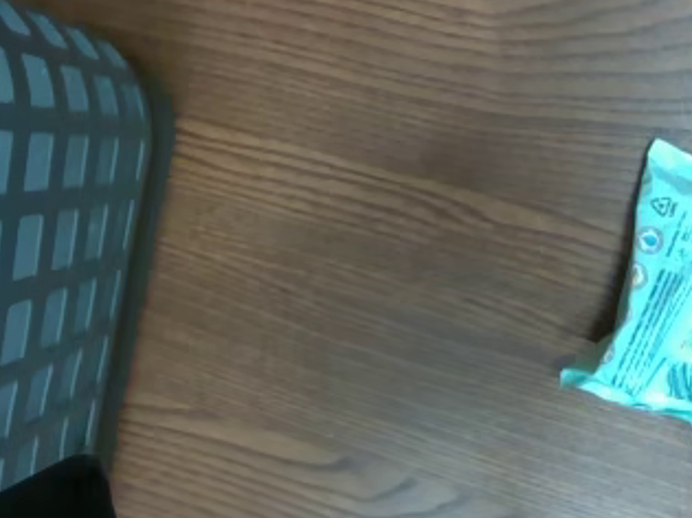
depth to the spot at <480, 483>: 38.4 centimeters
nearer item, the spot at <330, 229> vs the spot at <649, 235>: The spot at <649, 235>
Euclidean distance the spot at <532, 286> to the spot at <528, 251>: 1.8 centimeters
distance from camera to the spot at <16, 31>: 29.5 centimeters
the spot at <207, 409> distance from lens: 43.6 centimeters
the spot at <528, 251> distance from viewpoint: 35.9 centimeters
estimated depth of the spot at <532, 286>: 36.0 centimeters
